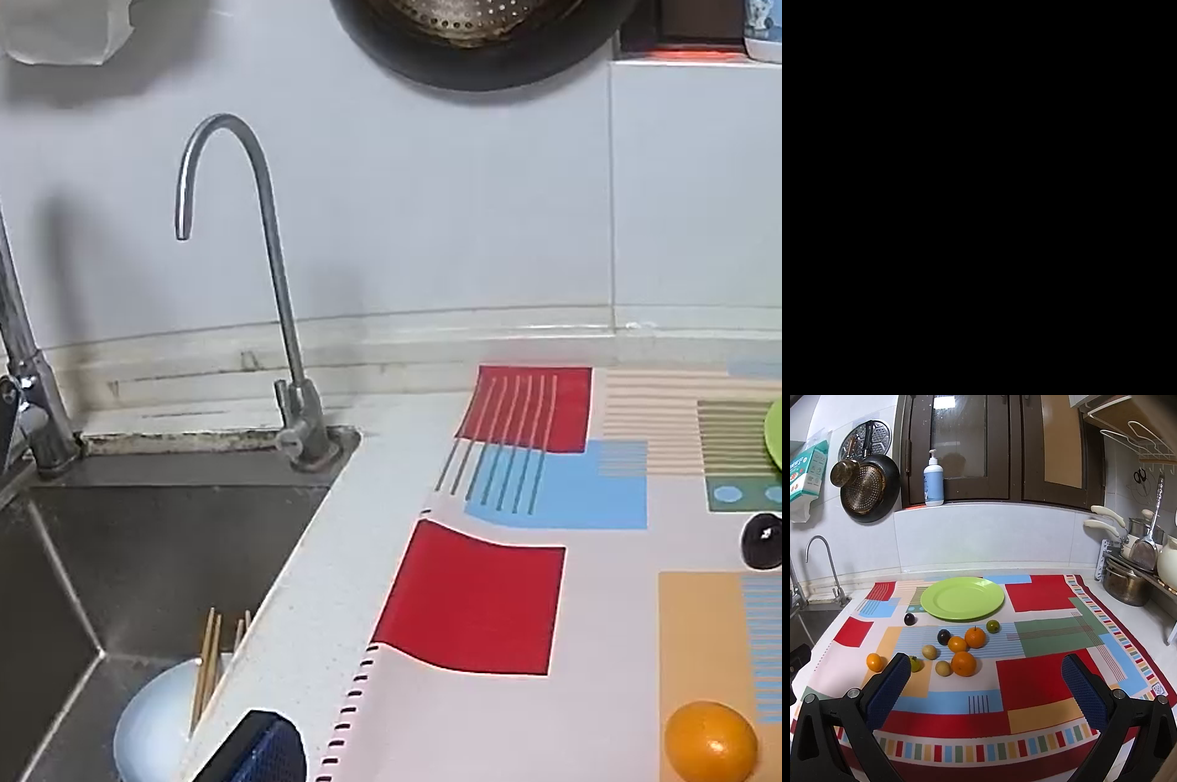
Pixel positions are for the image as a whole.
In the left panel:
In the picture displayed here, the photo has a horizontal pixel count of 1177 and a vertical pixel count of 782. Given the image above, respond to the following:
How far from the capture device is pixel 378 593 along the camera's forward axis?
388mm

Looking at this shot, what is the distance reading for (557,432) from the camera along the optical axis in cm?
50.3

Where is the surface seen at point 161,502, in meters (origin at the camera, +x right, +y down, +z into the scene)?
(-0.187, 0.081, 0.589)

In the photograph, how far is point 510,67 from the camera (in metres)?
0.476

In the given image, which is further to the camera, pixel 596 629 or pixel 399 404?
pixel 399 404

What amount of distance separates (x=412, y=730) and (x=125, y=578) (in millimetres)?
427

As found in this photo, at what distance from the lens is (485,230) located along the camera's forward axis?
0.555 m

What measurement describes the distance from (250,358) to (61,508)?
8.56 inches

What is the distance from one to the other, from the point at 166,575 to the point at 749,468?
47.2cm

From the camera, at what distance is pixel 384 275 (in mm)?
594

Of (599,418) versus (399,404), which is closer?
(599,418)

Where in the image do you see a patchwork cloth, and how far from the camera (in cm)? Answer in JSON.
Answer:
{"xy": [481, 604], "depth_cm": 36.0}

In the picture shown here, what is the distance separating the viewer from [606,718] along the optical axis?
281 millimetres

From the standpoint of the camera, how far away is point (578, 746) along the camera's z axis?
0.271m

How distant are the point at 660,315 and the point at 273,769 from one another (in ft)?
1.655

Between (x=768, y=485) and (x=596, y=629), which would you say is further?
(x=768, y=485)

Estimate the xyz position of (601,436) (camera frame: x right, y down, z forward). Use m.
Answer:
(0.139, 0.030, 0.493)

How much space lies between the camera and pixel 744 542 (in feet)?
1.131
